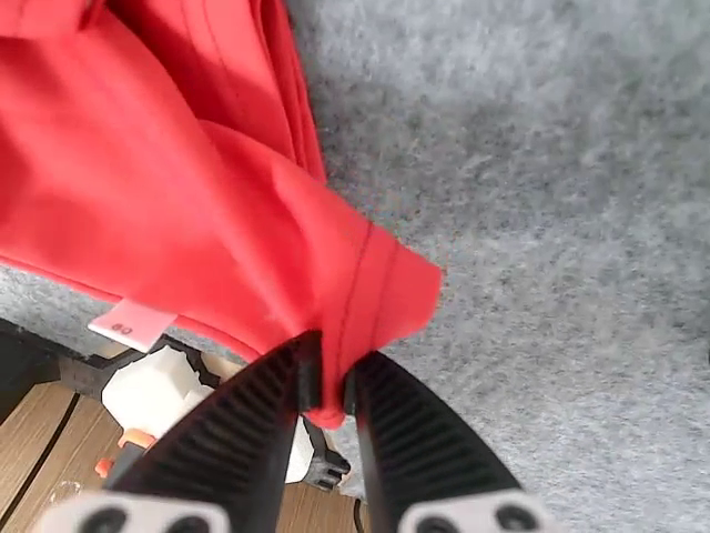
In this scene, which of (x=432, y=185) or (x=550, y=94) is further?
(x=432, y=185)

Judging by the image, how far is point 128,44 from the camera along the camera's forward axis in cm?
12.2

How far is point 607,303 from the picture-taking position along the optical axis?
163 millimetres

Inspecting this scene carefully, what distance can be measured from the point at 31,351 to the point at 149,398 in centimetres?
7.4

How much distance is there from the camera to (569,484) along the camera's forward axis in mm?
239

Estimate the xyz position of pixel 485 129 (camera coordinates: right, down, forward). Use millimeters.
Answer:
(32, -37, 134)

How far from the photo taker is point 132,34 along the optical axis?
0.123 meters

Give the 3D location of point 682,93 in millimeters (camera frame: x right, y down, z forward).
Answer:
(75, -41, 118)

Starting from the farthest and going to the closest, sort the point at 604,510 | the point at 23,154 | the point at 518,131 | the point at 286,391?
the point at 604,510
the point at 23,154
the point at 518,131
the point at 286,391

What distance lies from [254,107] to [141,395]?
0.167m

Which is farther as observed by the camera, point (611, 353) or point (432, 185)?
point (611, 353)

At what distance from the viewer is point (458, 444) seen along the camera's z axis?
9.3cm

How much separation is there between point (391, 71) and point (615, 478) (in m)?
0.205

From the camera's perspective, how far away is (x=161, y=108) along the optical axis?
12.6 cm

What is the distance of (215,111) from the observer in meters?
0.135

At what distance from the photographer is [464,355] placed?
195mm

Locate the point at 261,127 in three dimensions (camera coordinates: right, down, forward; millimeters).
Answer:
(-28, -37, 134)

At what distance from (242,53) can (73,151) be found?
2.79 inches

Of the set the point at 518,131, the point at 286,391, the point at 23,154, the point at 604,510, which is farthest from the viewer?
the point at 604,510

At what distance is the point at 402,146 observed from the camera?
0.143 m

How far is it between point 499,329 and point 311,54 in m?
0.112

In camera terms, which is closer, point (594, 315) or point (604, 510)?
point (594, 315)

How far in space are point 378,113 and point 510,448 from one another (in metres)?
0.167
